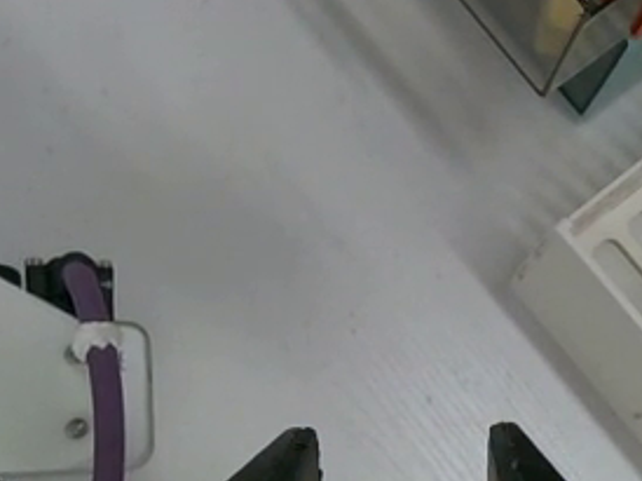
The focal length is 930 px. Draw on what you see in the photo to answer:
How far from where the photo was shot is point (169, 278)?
42.6 centimetres

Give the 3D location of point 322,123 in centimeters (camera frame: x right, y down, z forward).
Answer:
(0.2, -5.4, 44.7)

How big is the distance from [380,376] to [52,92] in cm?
20.0

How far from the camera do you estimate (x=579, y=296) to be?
0.360 meters

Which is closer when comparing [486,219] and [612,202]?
[612,202]

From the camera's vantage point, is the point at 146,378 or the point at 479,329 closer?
the point at 146,378

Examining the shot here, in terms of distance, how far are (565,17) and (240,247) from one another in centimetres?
18.5

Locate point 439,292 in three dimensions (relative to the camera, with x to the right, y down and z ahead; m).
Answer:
(0.055, 0.024, 0.424)

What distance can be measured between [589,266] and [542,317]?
0.080 meters

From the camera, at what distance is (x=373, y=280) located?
425 millimetres

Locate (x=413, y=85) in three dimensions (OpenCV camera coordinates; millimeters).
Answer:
(45, -74, 452)

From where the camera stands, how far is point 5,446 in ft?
0.805

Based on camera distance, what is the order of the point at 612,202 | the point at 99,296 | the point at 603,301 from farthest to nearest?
the point at 612,202 → the point at 603,301 → the point at 99,296

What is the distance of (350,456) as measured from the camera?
15.86 inches

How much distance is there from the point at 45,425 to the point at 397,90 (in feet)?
0.849

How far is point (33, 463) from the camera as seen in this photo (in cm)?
24.8

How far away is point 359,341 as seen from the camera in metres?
0.418

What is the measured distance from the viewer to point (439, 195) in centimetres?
43.7

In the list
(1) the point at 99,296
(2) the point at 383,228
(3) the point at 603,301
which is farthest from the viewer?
(2) the point at 383,228

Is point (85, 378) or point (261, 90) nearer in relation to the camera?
point (85, 378)

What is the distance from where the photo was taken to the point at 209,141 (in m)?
0.445

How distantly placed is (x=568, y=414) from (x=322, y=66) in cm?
20.1

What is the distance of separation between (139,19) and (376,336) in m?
0.188
